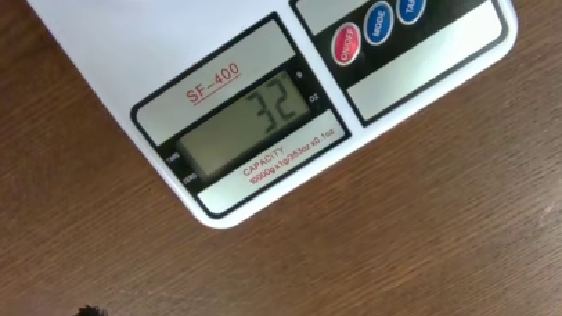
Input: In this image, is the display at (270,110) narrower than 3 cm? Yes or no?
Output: Yes.
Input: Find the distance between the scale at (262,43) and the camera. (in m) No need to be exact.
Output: The scale at (262,43) sits about 0.17 m away.
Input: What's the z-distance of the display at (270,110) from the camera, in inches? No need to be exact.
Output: 7 in from the camera.
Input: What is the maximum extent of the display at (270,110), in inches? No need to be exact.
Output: around 2 in
